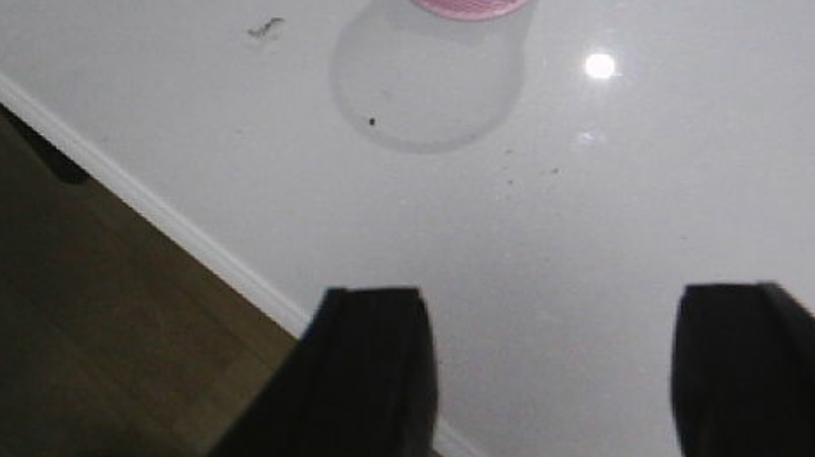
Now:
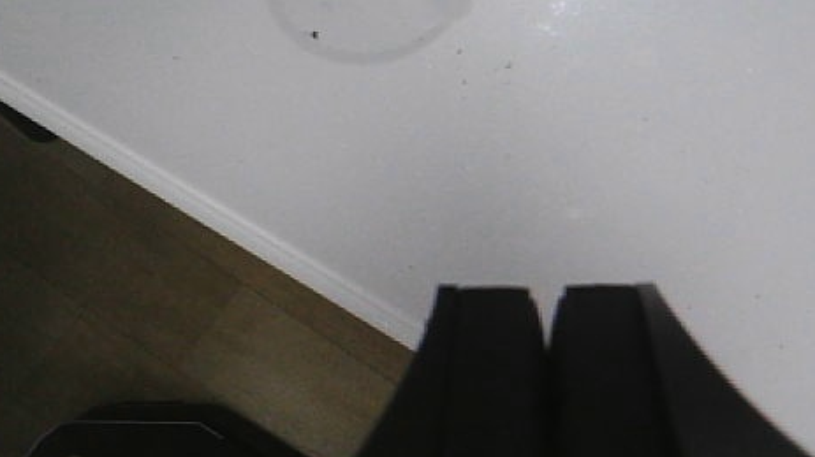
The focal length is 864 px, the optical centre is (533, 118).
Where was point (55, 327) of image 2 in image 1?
[55, 372]
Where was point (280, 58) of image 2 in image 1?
[336, 141]
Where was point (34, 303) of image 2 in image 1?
[38, 344]
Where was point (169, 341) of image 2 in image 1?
[166, 399]
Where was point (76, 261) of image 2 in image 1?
[86, 306]
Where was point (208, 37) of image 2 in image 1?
[270, 114]
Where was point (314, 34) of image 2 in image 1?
[371, 120]
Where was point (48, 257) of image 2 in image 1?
[58, 299]
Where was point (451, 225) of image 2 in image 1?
[483, 323]
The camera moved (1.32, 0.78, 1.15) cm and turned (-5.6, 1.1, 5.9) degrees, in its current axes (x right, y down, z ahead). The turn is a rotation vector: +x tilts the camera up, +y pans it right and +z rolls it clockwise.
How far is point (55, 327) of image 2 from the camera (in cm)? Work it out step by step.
Match in image 1: (55, 372)
Lens distortion: small
Corrected for the turn = (55, 372) rotated by (5.6, -1.1, -5.9) degrees = (70, 332)
Parallax in x = 70 − 55 = 15 px
Pixels from centre = 70 − 533 = -463 px
Depth = (focal length × move right − pixels from centre × move ahead) / parallax = (864 × 1.32 − (-463) × 1.15) / 15 = (1140.48 − (-532.45)) / 15 = 1672.93 / 15 = 111.5 cm
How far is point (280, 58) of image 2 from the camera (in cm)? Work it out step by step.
Match in image 1: (336, 141)
Lens distortion: small
Corrected for the turn = (336, 141) rotated by (5.6, -1.1, -5.9) degrees = (317, 78)
Parallax in x = 317 − 280 = 37 px
Pixels from centre = 317 − 533 = -216 px
Depth = (focal length × move right − pixels from centre × move ahead) / parallax = (864 × 1.32 − (-216) × 1.15) / 37 = (1140.48 − (-248.4)) / 37 = 1388.88 / 37 = 37.5 cm
